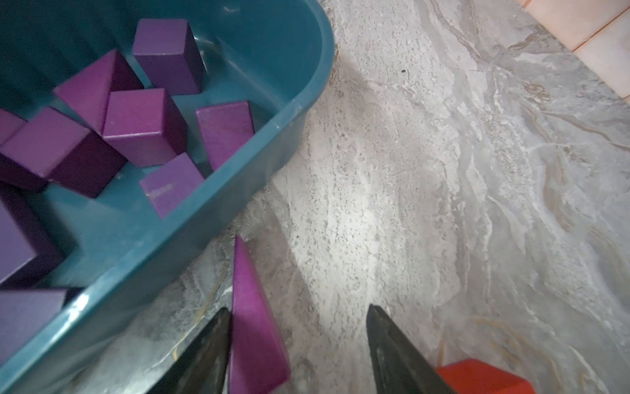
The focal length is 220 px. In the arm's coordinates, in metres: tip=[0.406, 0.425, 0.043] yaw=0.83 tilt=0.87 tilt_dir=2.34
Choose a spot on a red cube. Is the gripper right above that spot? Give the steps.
Red cube: pixel (477, 378)
Spot straight below the gripper: (300, 315)
Error right in the image ~ 0.080 m
Error up in the image ~ -0.023 m
Image right, in the arm's axes = (cos(yaw), sin(yaw)) = (cos(0.83), sin(0.83)) = (0.675, 0.738)
Image up, in the arm's axes = (-sin(yaw), cos(yaw)) = (-0.738, 0.675)
Move = error right * image right + error up * image up = 0.080 * (0.675, 0.738) + (-0.023) * (-0.738, 0.675) = (0.071, 0.044) m
Target = tip + move = (0.406, 0.425) + (0.071, 0.044) = (0.477, 0.469) m
Length of the move = sqrt(0.071**2 + 0.044**2) = 0.084 m
Lined up (within 0.02 m)? 0.084 >= 0.02, so no
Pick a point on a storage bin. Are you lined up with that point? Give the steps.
Storage bin: pixel (299, 102)
Spot straight below the gripper: (300, 315)
Error right in the image ~ -0.005 m
Error up in the image ~ 0.070 m
Image right, in the arm's axes = (cos(yaw), sin(yaw)) = (cos(0.83), sin(0.83)) = (0.675, 0.738)
Image up, in the arm's axes = (-sin(yaw), cos(yaw)) = (-0.738, 0.675)
Move = error right * image right + error up * image up = -0.005 * (0.675, 0.738) + 0.070 * (-0.738, 0.675) = (-0.055, 0.044) m
Target = tip + move = (0.406, 0.425) + (-0.055, 0.044) = (0.351, 0.469) m
Length of the move = sqrt((-0.055)**2 + 0.044**2) = 0.070 m
Lined up (within 0.02 m)? 0.070 >= 0.02, so no
